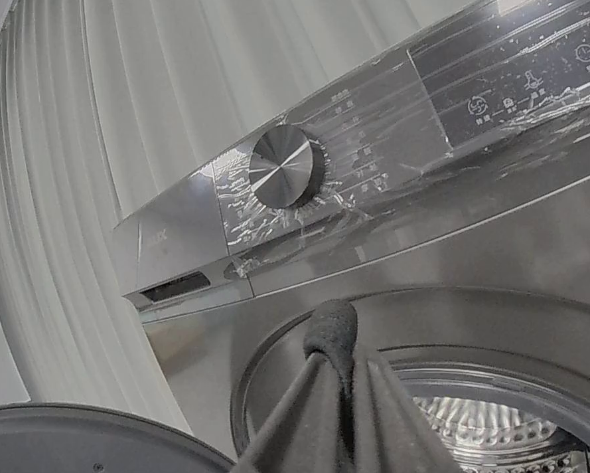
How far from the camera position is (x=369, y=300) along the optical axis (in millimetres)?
248

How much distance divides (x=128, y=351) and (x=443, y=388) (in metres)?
1.382

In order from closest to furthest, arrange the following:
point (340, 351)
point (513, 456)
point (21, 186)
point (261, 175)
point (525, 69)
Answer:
point (340, 351), point (525, 69), point (261, 175), point (513, 456), point (21, 186)

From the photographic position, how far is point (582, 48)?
0.129 meters

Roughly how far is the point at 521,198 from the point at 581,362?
12.3 cm

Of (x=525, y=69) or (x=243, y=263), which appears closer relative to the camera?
(x=525, y=69)

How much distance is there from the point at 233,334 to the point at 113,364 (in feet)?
4.619

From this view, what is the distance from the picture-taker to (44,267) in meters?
1.746

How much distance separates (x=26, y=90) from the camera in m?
1.629

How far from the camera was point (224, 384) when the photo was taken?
36.3cm

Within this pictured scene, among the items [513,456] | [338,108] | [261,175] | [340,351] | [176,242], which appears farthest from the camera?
[513,456]

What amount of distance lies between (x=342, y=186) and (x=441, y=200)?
65 millimetres

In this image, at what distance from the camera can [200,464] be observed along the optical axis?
330mm

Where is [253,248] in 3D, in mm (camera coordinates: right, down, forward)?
(-33, 10, 280)

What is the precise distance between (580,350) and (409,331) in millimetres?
118

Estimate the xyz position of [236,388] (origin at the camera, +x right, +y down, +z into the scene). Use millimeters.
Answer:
(-62, 159, 355)

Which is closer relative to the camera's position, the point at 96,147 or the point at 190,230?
the point at 190,230

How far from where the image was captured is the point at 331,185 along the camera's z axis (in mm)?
231

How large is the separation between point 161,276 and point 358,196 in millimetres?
235

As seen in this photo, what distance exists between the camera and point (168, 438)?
0.330 meters

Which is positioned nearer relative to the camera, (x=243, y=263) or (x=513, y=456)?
(x=243, y=263)

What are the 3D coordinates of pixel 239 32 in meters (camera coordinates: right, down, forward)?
(-0.151, -0.503, 0.770)

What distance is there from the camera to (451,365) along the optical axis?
0.231 meters
